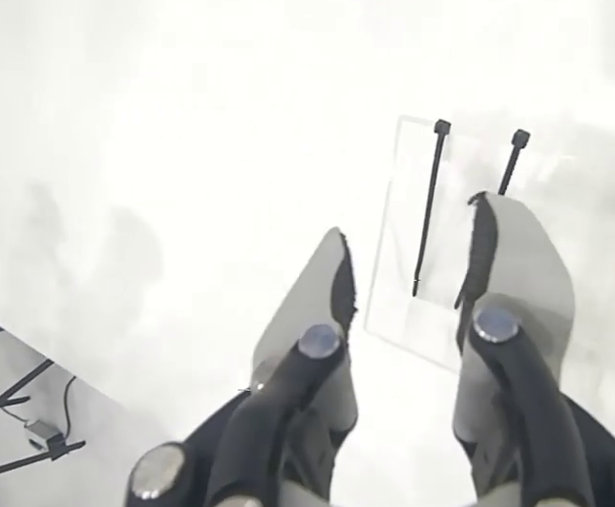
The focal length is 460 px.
Seen from the camera, the spot at pixel (44, 405) lies at a depth of 296.2 centimetres.
Seen from the camera, the spot at pixel (499, 109) lies at a depth of 16.2 centimetres.
Seen from the camera, the spot at pixel (53, 99) lies at a depth of 38.1 centimetres.
Seen from the camera, the spot at pixel (501, 81) lies at a depth of 15.9 centimetres.
